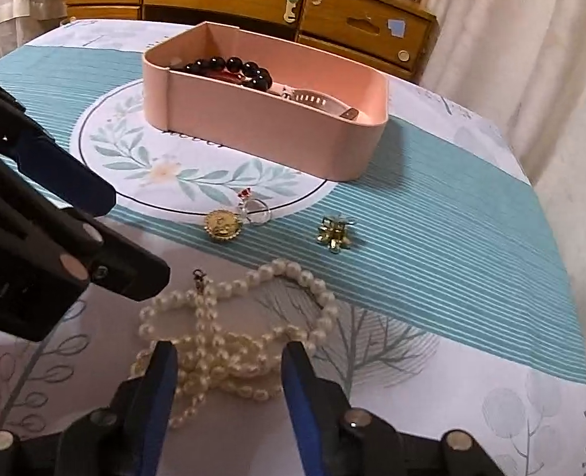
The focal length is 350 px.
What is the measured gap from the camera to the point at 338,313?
0.540ft

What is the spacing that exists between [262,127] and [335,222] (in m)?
0.08

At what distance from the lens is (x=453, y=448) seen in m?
0.07

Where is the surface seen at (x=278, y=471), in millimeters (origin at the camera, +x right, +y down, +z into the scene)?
(-2, 88, 112)

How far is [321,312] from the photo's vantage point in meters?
0.16

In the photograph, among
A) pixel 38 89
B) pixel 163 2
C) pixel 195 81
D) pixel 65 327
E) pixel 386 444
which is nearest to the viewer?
pixel 386 444

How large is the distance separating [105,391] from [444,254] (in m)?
0.21

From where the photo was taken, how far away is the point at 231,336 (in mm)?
141

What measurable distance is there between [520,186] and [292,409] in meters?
0.35

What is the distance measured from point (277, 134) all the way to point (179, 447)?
0.598ft

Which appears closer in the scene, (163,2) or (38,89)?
(38,89)

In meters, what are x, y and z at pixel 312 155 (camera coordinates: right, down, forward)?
(0.014, -0.052, 0.221)

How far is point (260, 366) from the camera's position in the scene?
0.14 meters

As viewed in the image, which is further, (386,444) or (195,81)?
(195,81)

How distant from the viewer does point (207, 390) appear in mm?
126

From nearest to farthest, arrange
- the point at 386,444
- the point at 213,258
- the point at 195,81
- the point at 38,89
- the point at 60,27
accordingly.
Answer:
1. the point at 386,444
2. the point at 213,258
3. the point at 195,81
4. the point at 38,89
5. the point at 60,27

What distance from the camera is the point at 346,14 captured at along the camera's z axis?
80.0cm

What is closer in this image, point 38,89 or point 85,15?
point 38,89

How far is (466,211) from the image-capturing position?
0.26 m

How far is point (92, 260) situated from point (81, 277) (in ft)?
0.10

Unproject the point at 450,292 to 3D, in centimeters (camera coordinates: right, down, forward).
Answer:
(9.6, 3.1, 19.4)

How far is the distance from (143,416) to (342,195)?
0.600 feet

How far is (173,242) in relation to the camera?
0.17 metres
